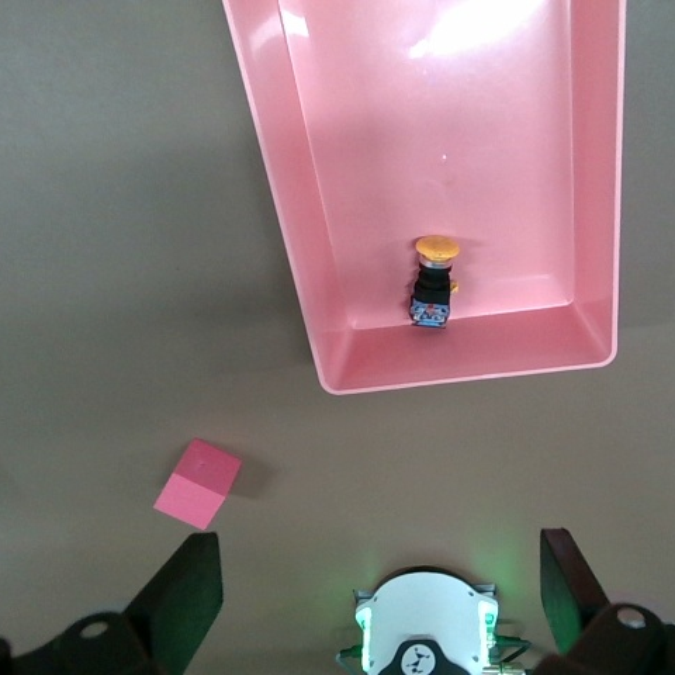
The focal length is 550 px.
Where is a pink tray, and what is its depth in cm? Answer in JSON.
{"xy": [461, 120], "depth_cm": 44.3}
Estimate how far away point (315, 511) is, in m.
0.652
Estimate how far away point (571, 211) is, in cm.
47.5
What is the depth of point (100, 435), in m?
0.607
